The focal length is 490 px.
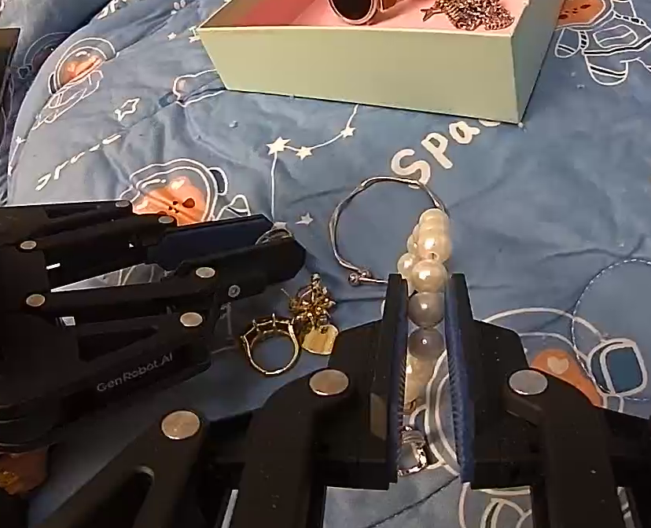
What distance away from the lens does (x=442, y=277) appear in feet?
0.410

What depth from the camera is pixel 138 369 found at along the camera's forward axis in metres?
0.126

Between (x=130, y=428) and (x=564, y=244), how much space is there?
18.5 centimetres

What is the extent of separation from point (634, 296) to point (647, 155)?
69 mm

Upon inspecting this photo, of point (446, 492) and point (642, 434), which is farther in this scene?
point (446, 492)

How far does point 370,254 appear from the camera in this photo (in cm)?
19.6

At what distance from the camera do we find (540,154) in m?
0.192

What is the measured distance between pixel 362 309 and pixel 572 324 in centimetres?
7.8

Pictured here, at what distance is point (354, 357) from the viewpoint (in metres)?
0.096

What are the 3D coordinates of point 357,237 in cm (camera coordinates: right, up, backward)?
(1.3, 1.1, -20.4)

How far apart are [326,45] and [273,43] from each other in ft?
0.121

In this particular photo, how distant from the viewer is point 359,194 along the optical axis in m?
0.216

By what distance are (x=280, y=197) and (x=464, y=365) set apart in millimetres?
158

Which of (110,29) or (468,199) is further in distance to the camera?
(110,29)

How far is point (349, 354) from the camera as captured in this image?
0.097 m

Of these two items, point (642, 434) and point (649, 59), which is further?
point (649, 59)

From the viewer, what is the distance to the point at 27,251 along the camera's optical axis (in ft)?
0.527

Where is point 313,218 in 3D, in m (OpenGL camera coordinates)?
(-0.005, 0.020, -0.217)

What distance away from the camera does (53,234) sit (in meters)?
0.183

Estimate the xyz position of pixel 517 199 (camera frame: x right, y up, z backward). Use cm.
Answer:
(7.8, 2.5, -18.6)

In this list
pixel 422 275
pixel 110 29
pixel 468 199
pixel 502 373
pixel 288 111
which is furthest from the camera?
pixel 110 29

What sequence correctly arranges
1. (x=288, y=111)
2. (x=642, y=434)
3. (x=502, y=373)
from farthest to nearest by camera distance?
(x=288, y=111), (x=502, y=373), (x=642, y=434)

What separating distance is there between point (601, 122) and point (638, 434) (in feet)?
0.563
